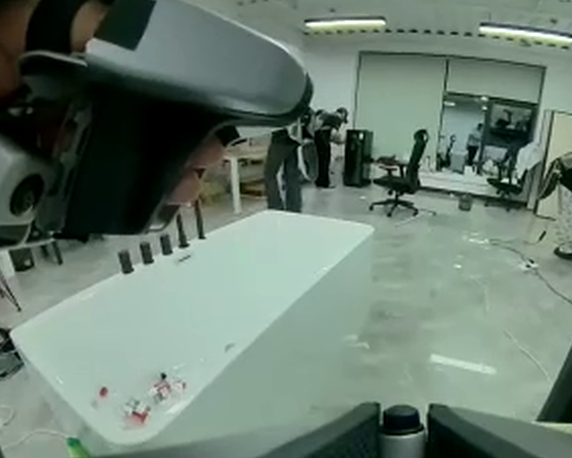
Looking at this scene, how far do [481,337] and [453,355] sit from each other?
0.272 metres

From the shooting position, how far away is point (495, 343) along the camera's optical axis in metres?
1.389

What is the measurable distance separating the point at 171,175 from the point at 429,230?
3535 millimetres

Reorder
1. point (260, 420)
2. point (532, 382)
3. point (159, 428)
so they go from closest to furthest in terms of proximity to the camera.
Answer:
point (159, 428) < point (260, 420) < point (532, 382)

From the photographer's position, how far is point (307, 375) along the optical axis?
3.822ft

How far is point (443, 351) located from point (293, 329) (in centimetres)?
95.2

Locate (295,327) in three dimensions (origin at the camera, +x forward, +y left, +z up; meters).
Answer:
(1.053, -0.020, -0.337)

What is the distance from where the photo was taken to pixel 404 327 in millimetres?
1684

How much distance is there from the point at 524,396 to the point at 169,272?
1.715 meters

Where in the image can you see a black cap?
[402, 420]

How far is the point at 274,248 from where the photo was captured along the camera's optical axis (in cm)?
150.5

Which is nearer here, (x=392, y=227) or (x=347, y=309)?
(x=347, y=309)

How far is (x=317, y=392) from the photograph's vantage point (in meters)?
1.264

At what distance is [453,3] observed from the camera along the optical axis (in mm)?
2835

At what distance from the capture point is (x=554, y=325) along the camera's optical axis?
140.5 cm

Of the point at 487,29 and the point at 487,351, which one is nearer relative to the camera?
the point at 487,351

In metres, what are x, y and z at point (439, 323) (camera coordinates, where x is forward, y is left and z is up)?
(1.660, -0.912, -0.591)

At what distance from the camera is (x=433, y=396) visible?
116.8cm
